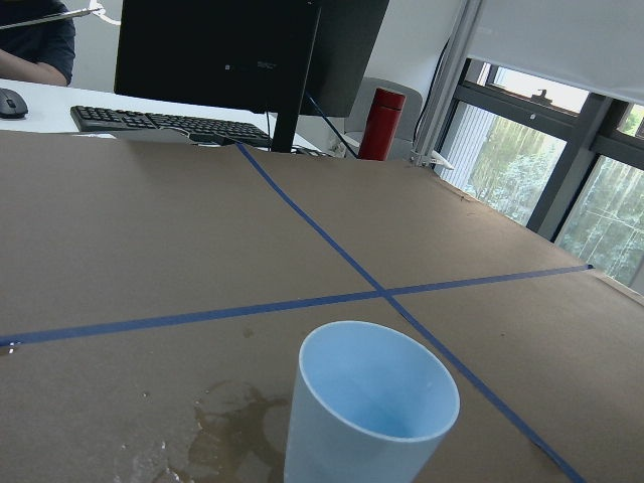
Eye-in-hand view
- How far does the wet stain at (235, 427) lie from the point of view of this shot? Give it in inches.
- 10.8 in
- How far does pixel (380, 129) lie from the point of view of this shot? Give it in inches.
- 37.2 in
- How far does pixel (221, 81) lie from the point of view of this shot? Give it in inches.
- 31.9 in
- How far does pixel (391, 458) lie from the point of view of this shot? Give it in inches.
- 7.5 in
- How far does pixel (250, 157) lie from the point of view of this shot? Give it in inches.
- 28.1 in
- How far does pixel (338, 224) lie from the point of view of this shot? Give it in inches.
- 22.5 in
